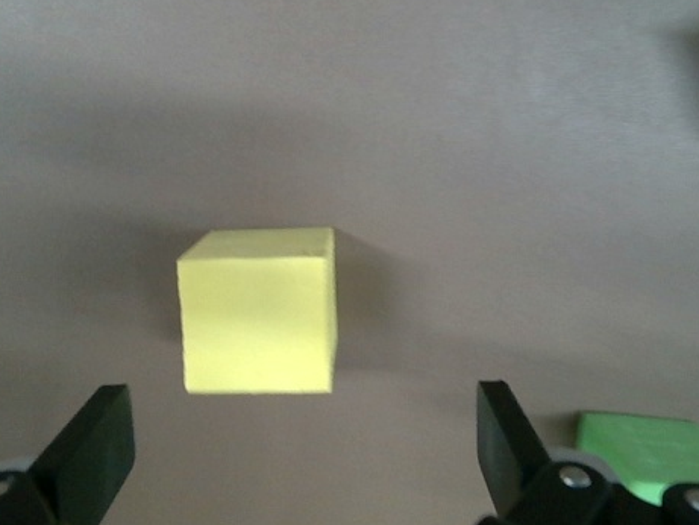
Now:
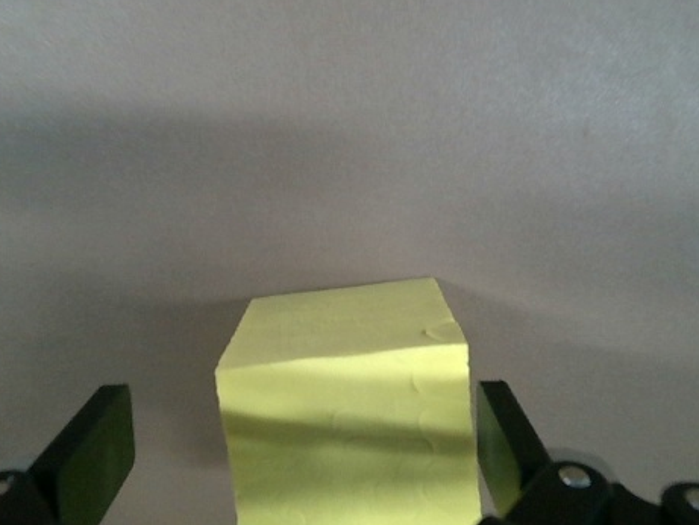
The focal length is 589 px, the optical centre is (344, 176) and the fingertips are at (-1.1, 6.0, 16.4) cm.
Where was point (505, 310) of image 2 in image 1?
[378, 253]
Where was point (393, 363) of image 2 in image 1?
[282, 265]
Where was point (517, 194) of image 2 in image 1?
[392, 176]
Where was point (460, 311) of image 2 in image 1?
[346, 250]
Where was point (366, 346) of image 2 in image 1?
[269, 255]
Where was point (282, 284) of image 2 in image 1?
[232, 223]
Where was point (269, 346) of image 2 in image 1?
[212, 252]
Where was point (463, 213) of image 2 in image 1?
[356, 185]
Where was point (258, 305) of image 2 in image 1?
[213, 234]
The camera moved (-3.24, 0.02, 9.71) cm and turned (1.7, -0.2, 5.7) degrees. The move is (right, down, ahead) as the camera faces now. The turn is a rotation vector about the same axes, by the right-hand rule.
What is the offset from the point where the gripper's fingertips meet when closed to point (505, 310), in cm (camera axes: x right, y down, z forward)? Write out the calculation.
In image 1: (378, 253)
Lens distortion: small
Without the rotation = (378, 253) rotated by (-1.7, 0.2, -5.7) degrees = (389, 267)
Disparity in x = 389 - 505 = -116 px
Pixels from centre = 389 - 344 = 45 px
Depth = (focal length * move right - pixels from centre * move ahead) / disparity = (589 * (-3.24) - 45 * 9.71) / (-116) = (-1908.36 - 436.95) / (-116) = -2345.31 / (-116) = 20.2 cm
Right of the camera = (x - centre x) * depth / focal length = (505 - 344) * 20.2 / 589 = 5.5 cm
Down from the camera = (y - centre y) * depth / focal length = (310 - 176) * 20.2 / 589 = 4.6 cm
Offset = (right, down, depth) - fingertips = (5.5, 4.6, 20.2) - (-1.1, 6.0, 16.4) = (6.6, -1.4, 3.8) cm
Would closing now pinch that exact spot? no
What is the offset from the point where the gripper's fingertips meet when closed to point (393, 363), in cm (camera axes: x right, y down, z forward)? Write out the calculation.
In image 1: (282, 265)
Lens distortion: small
Without the rotation = (282, 265) rotated by (-1.7, 0.2, -5.7) degrees = (294, 289)
Disparity in x = 294 - 393 = -99 px
Pixels from centre = 294 - 344 = -50 px
Depth = (focal length * move right - pixels from centre * move ahead) / disparity = (589 * (-3.24) - (-50) * 9.71) / (-99) = (-1908.36 - (-485.5)) / (-99) = -1422.86 / (-99) = 14.4 cm
Right of the camera = (x - centre x) * depth / focal length = (393 - 344) * 14.4 / 589 = 1.2 cm
Down from the camera = (y - centre y) * depth / focal length = (363 - 176) * 14.4 / 589 = 4.6 cm
Offset = (right, down, depth) - fingertips = (1.2, 4.6, 14.4) - (-1.1, 6.0, 16.4) = (2.3, -1.4, -2.0) cm
Would closing now pinch that exact spot? maybe
